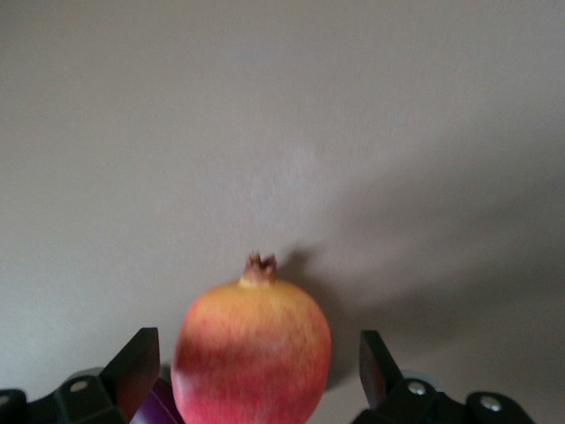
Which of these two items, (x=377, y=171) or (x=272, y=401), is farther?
(x=377, y=171)

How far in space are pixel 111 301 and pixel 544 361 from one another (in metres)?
0.255

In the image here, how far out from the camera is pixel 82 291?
9.51 inches

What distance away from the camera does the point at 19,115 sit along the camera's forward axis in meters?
0.246

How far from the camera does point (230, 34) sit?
196 mm

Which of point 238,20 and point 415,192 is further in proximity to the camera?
point 238,20

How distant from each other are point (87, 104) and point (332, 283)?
199 mm

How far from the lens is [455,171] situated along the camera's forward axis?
0.553ft

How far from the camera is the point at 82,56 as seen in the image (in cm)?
22.7

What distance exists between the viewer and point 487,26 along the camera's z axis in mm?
160

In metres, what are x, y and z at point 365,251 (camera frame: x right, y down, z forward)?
(0.043, 0.020, 0.184)

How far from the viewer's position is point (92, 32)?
0.223 metres

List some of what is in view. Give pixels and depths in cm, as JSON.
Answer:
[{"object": "fruit", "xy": [252, 351], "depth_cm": 13.4}]

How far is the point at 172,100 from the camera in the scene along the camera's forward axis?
0.210m

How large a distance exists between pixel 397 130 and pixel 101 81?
19.1 centimetres

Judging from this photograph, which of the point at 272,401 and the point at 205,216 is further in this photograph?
the point at 205,216

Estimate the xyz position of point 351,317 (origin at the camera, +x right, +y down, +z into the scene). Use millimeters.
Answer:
(37, 58, 188)
